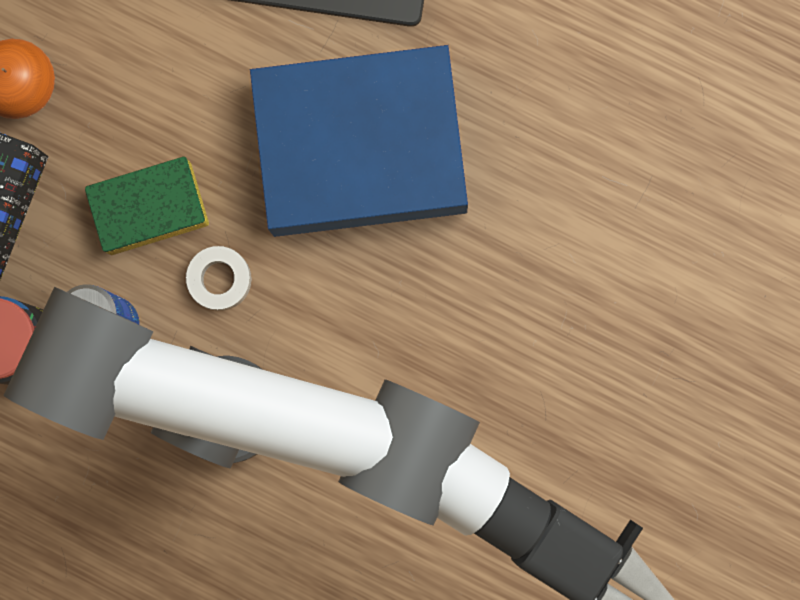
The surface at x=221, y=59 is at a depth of 1.8 m.
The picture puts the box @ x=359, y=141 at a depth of 1.7 m.
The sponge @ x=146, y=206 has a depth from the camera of 1.7 m.
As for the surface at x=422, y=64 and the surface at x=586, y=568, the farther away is the surface at x=422, y=64.
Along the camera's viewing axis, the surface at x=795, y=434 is 1.7 m out.
